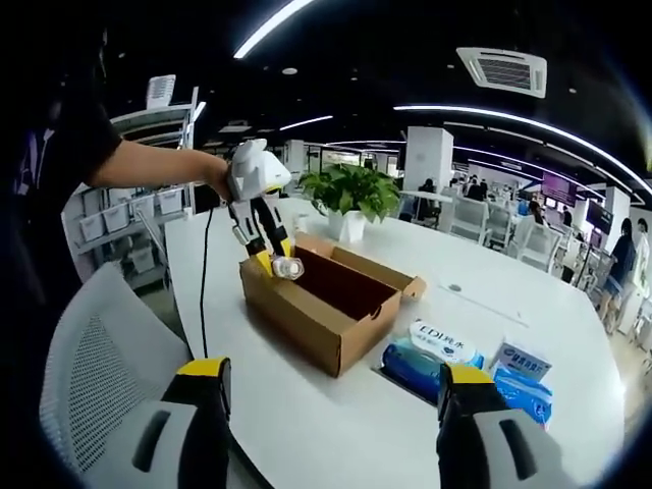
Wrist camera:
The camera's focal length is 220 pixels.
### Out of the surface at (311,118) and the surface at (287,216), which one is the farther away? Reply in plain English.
That would be the surface at (311,118).

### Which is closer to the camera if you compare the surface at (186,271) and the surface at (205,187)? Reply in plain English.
Closer: the surface at (186,271)

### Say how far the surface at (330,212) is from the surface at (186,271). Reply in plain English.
About 55.9 cm.

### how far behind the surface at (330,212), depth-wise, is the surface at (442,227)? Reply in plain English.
187.9 cm, approximately.

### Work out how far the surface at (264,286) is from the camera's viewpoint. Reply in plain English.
I'd estimate 36.5 cm.

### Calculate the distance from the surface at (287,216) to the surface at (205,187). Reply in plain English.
Around 189.8 cm, point to point.

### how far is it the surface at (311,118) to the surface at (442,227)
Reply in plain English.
440.5 cm

